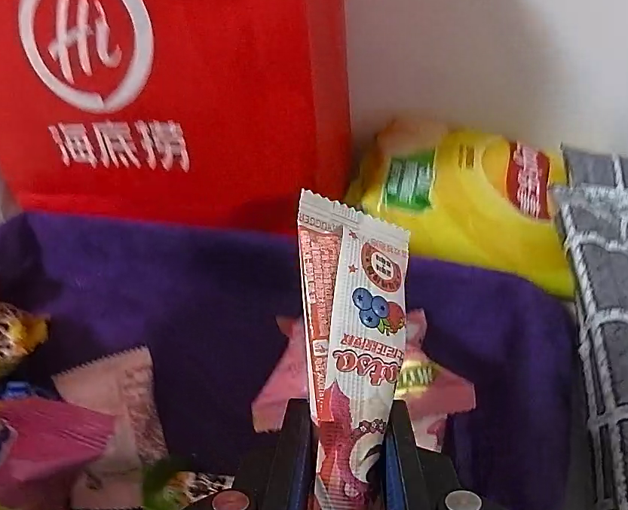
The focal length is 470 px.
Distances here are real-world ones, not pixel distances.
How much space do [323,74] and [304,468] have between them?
16.9 cm

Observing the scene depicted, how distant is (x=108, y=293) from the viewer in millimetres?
267

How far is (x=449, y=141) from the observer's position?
0.891 ft

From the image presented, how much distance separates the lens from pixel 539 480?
5.71 inches

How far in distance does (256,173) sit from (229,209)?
3.0cm

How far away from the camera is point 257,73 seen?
0.596ft

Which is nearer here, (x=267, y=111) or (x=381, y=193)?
(x=267, y=111)

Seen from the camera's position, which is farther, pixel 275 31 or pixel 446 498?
pixel 275 31

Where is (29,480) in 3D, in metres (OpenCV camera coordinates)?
(-0.099, 0.074, 0.123)

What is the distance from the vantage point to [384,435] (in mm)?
100

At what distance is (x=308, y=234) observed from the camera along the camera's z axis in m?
0.116

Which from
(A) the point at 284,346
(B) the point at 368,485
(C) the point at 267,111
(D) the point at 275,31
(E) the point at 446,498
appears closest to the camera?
(E) the point at 446,498

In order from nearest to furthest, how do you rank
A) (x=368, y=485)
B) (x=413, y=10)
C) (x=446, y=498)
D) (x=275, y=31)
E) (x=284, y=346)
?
1. (x=446, y=498)
2. (x=368, y=485)
3. (x=275, y=31)
4. (x=284, y=346)
5. (x=413, y=10)

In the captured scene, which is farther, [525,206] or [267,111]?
[525,206]

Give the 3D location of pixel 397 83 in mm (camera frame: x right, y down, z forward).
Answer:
(53, -114, 290)

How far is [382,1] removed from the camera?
9.93 inches

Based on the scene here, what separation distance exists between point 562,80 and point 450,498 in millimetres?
282

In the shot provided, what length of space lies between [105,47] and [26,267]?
165mm

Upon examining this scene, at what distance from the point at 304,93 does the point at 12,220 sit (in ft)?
0.737

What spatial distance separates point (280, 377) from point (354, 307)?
0.070 metres

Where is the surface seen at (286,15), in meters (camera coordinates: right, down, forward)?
(-0.012, -0.091, 0.160)

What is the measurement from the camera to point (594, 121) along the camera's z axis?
272 mm

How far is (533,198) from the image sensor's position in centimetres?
24.6
